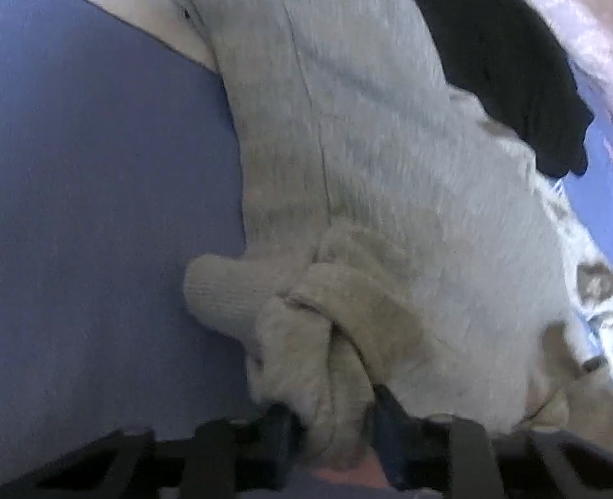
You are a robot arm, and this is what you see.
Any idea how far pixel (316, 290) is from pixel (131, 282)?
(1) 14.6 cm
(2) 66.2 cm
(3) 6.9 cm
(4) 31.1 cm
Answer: (3)
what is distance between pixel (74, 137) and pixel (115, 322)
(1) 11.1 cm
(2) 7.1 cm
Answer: (2)
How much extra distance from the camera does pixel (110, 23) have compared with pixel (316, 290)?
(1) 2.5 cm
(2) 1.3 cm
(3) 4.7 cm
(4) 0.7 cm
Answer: (3)
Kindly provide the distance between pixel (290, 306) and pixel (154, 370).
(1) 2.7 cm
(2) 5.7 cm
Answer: (2)
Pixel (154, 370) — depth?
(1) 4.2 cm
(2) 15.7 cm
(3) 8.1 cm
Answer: (2)
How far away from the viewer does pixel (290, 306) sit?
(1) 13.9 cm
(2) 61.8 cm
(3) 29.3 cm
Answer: (1)
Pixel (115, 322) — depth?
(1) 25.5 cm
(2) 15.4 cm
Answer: (2)
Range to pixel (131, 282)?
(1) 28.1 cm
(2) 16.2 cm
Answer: (2)
